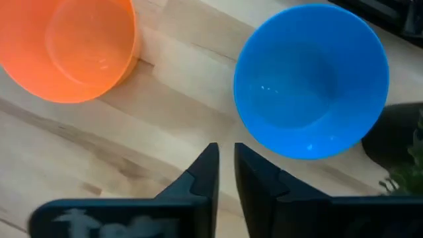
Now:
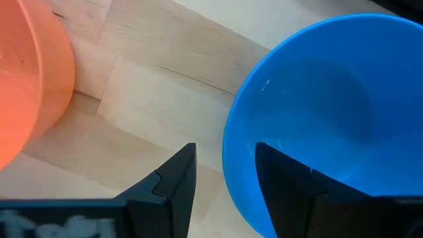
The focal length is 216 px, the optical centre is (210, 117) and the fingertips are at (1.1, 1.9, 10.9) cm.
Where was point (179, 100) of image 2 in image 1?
[205, 66]
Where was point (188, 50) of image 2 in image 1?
[211, 33]
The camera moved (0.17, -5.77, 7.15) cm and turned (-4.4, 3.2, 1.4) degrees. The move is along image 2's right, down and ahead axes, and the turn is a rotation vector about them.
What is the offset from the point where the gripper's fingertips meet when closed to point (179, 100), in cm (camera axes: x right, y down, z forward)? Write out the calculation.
Same point in image 1: (205, 66)
Lens distortion: small
Without the rotation = (205, 66) rotated by (4.4, -3.2, -1.4) degrees = (191, 48)
Shift in y = 48 - 100 = -52 px
Pixels from centre = 48 - 117 = -69 px
Depth = (focal length · move down - pixels from centre · move ahead) / shift = (216 · (-5.77) - (-69) · 7.15) / (-52) = (-1246.32 - (-493.35)) / (-52) = -752.97 / (-52) = 14.5 cm
Right of the camera = (x - centre x) · depth / focal length = (179 - 210) · 14.5 / 216 = -2.1 cm
Down from the camera = (y - centre y) · depth / focal length = (100 - 117) · 14.5 / 216 = -1.1 cm
Offset = (right, down, depth) - fingertips = (-2.1, -1.1, 14.5) - (1.1, 1.9, 10.9) = (-3.2, -3.0, 3.6) cm
Would the fingertips close on that exact spot? no
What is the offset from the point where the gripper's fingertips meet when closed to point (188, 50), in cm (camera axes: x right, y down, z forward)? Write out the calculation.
Same point in image 1: (211, 33)
Lens distortion: small
Without the rotation = (211, 33) rotated by (4.4, -3.2, -1.4) degrees = (196, 13)
Shift in y = 13 - 50 = -37 px
Pixels from centre = 13 - 117 = -104 px
Depth = (focal length · move down - pixels from centre · move ahead) / shift = (216 · (-5.77) - (-104) · 7.15) / (-37) = (-1246.32 - (-743.6)) / (-37) = -502.72 / (-37) = 13.6 cm
Right of the camera = (x - centre x) · depth / focal length = (188 - 210) · 13.6 / 216 = -1.4 cm
Down from the camera = (y - centre y) · depth / focal length = (50 - 117) · 13.6 / 216 = -4.2 cm
Offset = (right, down, depth) - fingertips = (-1.4, -4.2, 13.6) - (1.1, 1.9, 10.9) = (-2.5, -6.1, 2.7) cm
Would the fingertips close on that exact spot? no
